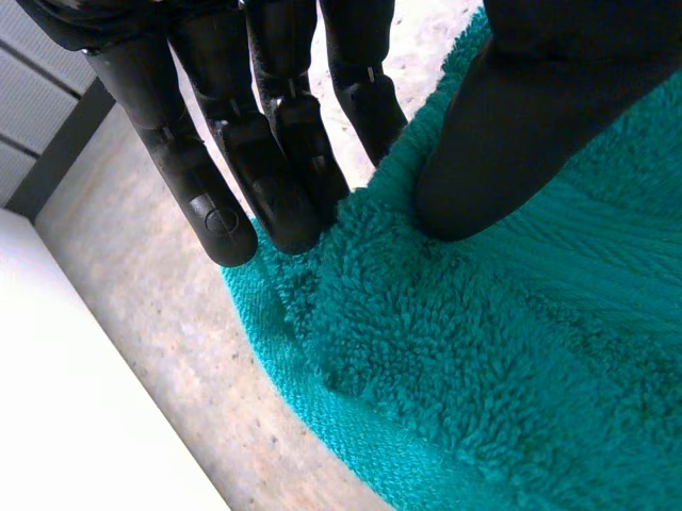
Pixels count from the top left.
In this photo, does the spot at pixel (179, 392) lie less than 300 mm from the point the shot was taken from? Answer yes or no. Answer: no
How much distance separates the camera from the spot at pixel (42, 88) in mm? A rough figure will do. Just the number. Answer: 1071
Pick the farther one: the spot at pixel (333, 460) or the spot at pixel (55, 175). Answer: spot at pixel (55, 175)
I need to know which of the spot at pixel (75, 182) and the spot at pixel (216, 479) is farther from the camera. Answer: spot at pixel (75, 182)
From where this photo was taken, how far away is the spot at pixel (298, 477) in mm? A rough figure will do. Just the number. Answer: 519
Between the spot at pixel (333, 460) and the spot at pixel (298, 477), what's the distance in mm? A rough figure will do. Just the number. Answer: 53
